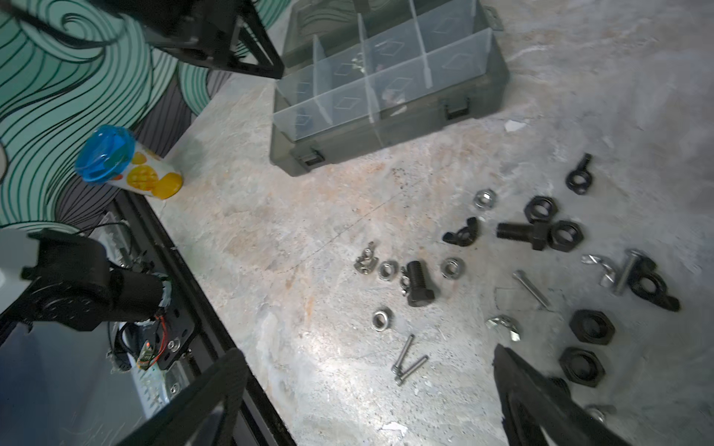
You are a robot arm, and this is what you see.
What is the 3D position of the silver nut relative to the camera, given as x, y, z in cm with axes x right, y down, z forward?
(2.2, 9.7, 26.8)
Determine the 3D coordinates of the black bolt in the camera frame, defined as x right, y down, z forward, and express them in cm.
(5.8, 5.8, 25.4)
